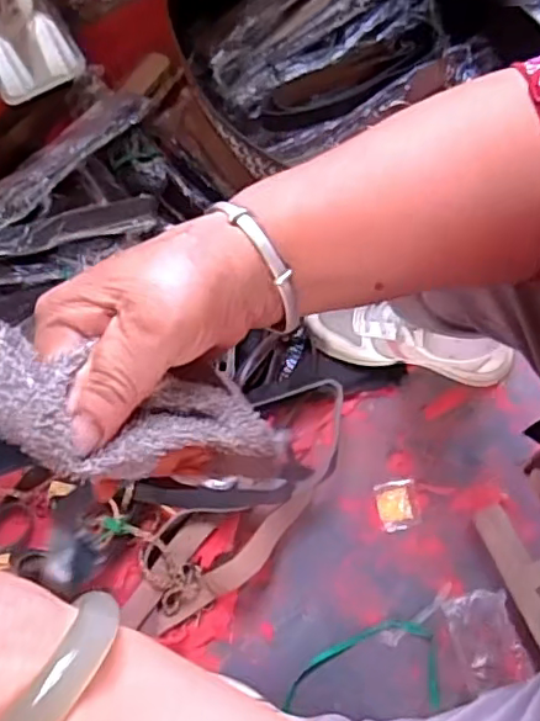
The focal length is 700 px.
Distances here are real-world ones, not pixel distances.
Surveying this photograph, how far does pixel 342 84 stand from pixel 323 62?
0.051 m

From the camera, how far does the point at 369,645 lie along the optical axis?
2.466 ft

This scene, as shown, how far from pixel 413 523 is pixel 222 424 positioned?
0.560 metres

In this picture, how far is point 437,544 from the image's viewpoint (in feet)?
2.528

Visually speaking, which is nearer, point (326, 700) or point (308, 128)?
point (326, 700)

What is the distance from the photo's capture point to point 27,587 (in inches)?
8.68

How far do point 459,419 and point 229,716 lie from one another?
0.654 m

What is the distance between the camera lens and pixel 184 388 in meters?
0.271

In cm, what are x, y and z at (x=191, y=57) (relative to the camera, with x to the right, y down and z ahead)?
(-9.6, -37.4, 85.8)

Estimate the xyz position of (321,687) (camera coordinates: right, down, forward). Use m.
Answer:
(0.055, 0.348, 0.741)

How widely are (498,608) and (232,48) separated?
2.313 feet

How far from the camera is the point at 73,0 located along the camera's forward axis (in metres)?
1.015

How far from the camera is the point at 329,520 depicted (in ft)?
2.553

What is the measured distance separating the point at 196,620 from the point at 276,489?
16.7 centimetres

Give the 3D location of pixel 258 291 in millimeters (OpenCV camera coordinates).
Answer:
(-5, -29, 292)

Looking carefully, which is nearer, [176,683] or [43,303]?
[176,683]

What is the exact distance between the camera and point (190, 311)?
0.252 meters

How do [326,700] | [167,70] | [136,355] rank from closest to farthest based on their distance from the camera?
1. [136,355]
2. [326,700]
3. [167,70]

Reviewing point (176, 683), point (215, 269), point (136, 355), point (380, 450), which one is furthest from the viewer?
point (380, 450)

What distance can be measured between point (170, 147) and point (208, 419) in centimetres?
74.0

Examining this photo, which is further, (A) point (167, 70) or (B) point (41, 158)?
(A) point (167, 70)

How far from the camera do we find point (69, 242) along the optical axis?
32.15 inches

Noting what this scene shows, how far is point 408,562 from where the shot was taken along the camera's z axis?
76.9 centimetres
